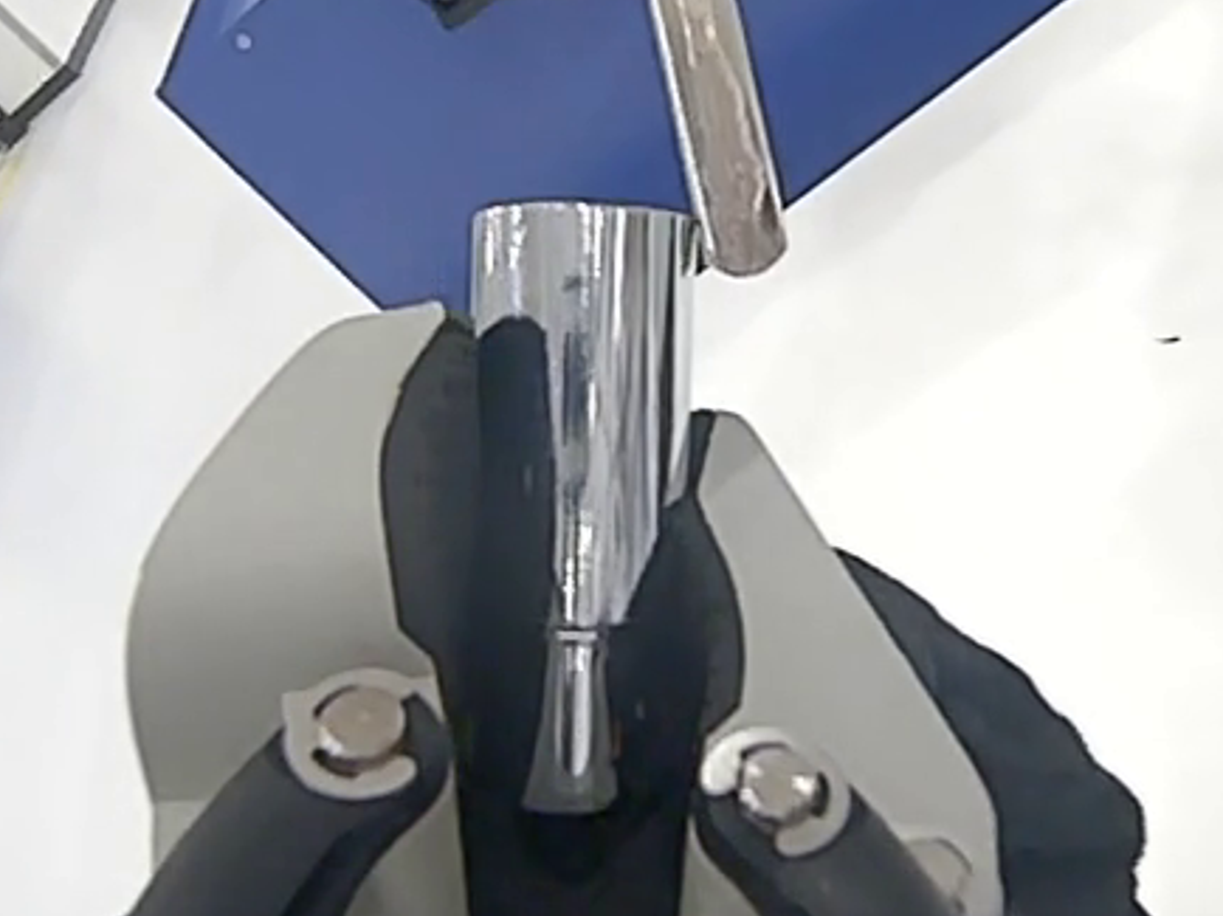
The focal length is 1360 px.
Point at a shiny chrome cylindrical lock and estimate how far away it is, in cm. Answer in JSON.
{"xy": [601, 283], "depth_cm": 12.1}
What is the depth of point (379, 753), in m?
0.089
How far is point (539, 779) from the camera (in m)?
0.117
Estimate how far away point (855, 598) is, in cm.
11.3
